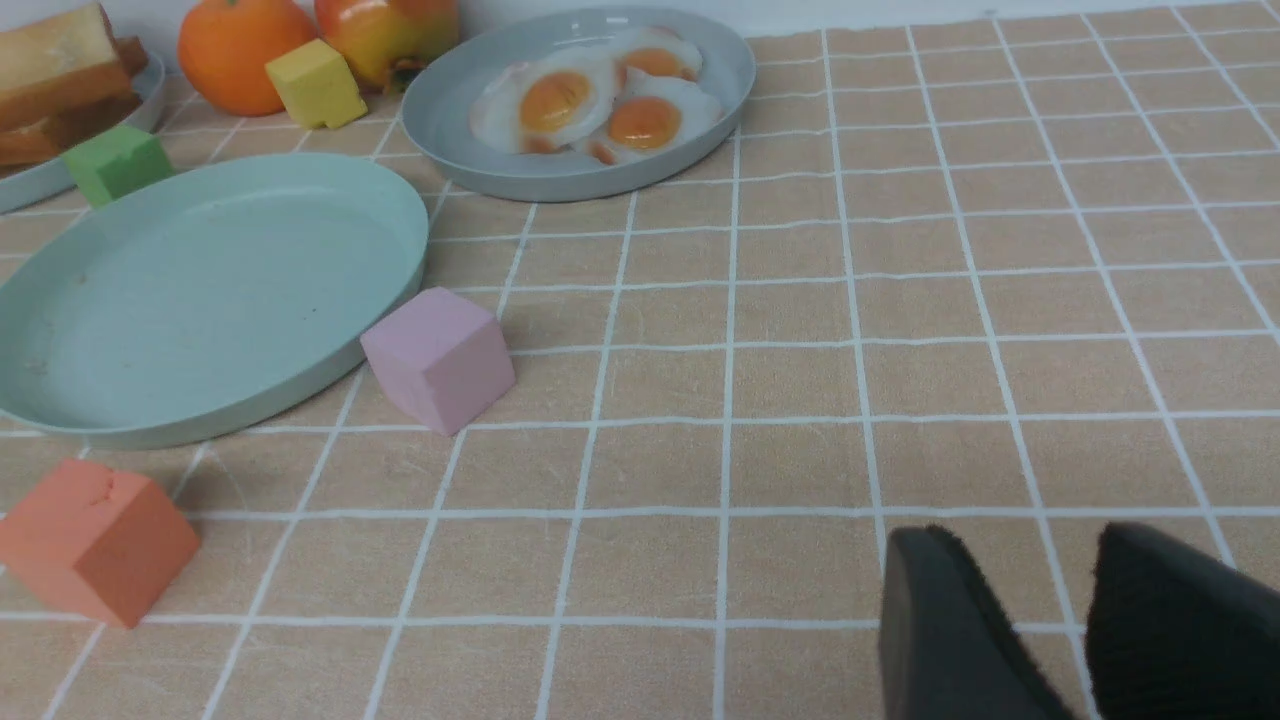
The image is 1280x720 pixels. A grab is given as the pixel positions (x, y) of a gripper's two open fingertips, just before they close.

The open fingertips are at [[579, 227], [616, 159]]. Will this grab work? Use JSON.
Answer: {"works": true}

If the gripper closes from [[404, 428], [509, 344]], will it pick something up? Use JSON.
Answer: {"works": true}

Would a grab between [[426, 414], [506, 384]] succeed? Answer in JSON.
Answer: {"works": false, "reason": "too_narrow"}

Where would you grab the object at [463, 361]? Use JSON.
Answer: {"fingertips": [[344, 375], [559, 367]]}

